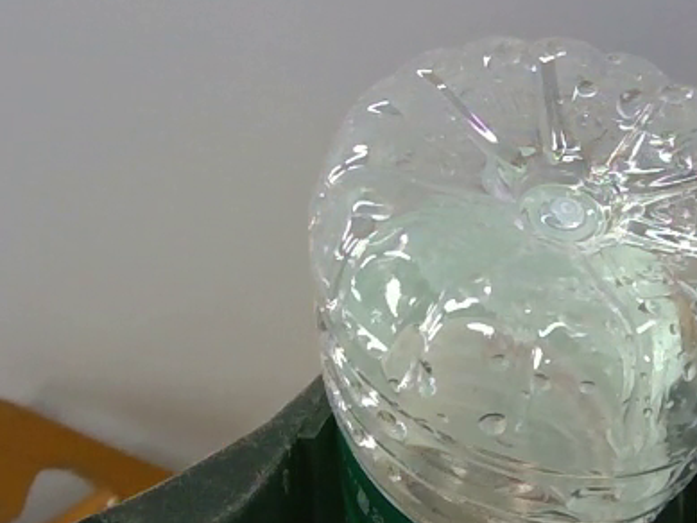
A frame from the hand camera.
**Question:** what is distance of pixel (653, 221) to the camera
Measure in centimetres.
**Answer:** 8.8 centimetres.

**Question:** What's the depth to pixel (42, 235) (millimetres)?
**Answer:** 577 millimetres.

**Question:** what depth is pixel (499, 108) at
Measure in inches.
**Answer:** 3.9 inches.

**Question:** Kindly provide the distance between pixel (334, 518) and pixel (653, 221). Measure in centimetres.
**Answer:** 6.5 centimetres.

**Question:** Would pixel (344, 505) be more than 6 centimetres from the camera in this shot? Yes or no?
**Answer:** Yes.

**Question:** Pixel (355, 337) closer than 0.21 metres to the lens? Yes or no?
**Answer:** Yes.

